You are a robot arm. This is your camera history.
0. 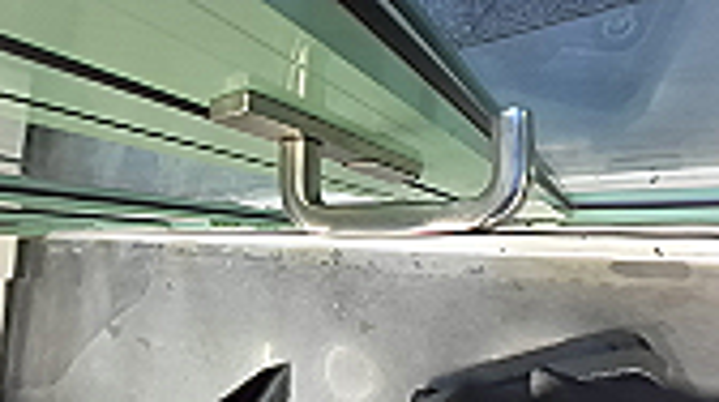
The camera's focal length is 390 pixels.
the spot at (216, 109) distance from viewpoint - 7.1 inches
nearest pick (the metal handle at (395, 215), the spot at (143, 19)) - the spot at (143, 19)
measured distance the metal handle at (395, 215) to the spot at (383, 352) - 49.3 inches
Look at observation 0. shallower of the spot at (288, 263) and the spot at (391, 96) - the spot at (391, 96)
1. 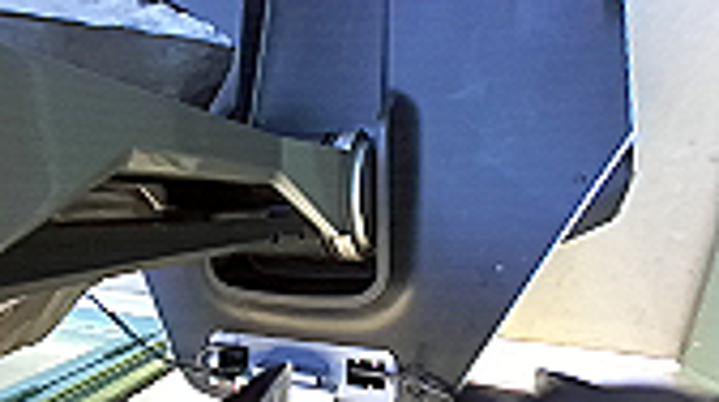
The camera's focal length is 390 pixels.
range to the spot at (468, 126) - 15.0 inches
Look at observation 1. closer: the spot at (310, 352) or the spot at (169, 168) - the spot at (169, 168)
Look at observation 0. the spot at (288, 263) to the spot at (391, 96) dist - 58.1 inches
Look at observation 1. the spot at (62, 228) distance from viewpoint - 5.8 inches
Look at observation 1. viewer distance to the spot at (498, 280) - 14.2 inches
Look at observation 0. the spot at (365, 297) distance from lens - 54.0 inches
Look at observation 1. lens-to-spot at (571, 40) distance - 14.5 inches
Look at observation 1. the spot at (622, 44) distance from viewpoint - 14.1 inches
